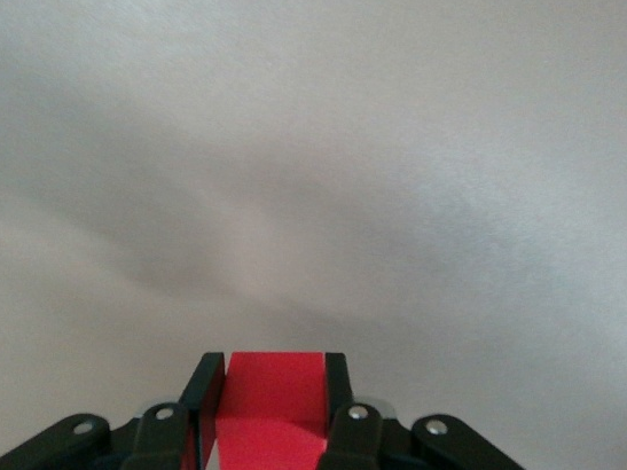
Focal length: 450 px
Q: Where along the depth axis is the red cube near column 271, row 415, counting from the camera (cm)? Format: JSON
A: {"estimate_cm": 13.8}
Q: Please report the distance between the lens and the point at column 589, row 37. Answer in cm. Format: JSON
A: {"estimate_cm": 22.9}
Q: Who's farther from the camera here, the point at column 375, row 132 or the point at column 103, row 467? Format: JSON
A: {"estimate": "point at column 375, row 132"}
